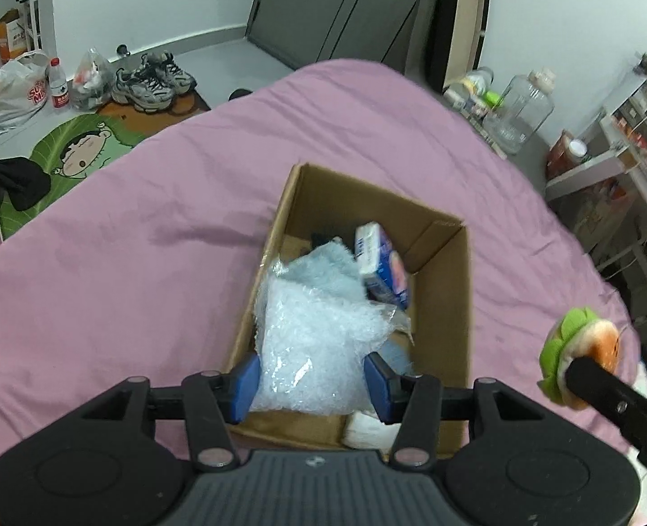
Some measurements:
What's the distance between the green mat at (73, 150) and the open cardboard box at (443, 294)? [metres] 1.031
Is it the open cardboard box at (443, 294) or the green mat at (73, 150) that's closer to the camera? open cardboard box
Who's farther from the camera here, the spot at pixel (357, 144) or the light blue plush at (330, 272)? spot at pixel (357, 144)
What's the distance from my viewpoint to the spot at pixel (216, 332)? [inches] 10.0
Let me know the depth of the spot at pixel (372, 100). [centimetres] 48.2
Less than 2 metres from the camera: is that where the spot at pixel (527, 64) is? Yes.
